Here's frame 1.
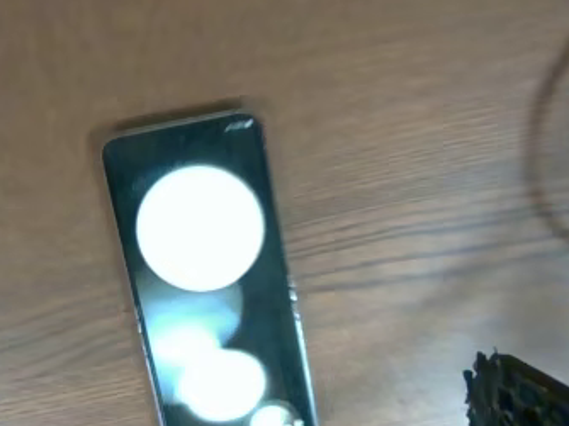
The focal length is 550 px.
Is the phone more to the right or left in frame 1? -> left
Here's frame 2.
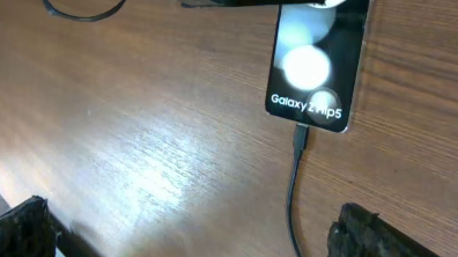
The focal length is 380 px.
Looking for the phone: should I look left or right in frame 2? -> right
